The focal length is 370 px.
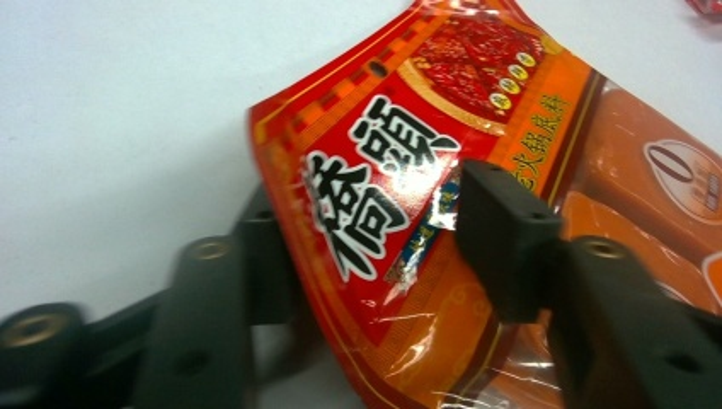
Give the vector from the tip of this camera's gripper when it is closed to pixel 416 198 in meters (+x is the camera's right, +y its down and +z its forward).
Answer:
(0.011, 0.003, 0.001)

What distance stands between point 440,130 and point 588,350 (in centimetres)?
8.3

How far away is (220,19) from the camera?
0.131 meters

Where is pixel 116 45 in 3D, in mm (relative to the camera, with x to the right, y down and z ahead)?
(-76, -50, 114)

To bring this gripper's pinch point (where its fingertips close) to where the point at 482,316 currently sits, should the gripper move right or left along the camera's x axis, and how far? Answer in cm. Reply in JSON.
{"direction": "right", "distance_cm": 2.3}

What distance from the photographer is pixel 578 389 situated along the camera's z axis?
0.205 feet

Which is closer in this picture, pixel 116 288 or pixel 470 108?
pixel 116 288

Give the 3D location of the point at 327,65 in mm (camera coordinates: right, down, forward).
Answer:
(-12, -50, 133)

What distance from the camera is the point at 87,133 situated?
0.098m

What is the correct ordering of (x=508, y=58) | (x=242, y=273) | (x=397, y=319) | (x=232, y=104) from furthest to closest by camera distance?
(x=508, y=58), (x=232, y=104), (x=397, y=319), (x=242, y=273)

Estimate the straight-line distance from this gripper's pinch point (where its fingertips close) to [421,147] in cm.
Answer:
2.4

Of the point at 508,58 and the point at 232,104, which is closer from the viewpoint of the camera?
the point at 232,104

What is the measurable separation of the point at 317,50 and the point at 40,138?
89mm

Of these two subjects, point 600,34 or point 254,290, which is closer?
point 254,290

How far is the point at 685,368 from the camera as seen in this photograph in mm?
50

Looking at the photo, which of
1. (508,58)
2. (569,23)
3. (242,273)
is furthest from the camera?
(569,23)

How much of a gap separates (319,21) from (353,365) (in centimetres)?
12.7

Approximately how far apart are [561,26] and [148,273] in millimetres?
228

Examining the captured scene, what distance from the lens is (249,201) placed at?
0.101 meters

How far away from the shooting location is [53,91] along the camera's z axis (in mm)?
101

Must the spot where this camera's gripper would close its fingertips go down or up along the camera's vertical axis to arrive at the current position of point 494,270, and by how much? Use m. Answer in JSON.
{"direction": "down", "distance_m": 0.019}

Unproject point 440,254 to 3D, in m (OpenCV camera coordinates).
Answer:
(0.020, 0.012, 0.092)

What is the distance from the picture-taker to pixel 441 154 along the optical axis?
0.120m

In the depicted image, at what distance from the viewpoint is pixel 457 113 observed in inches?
5.19

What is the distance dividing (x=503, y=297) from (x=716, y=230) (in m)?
0.104

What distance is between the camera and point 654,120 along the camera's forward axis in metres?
0.148
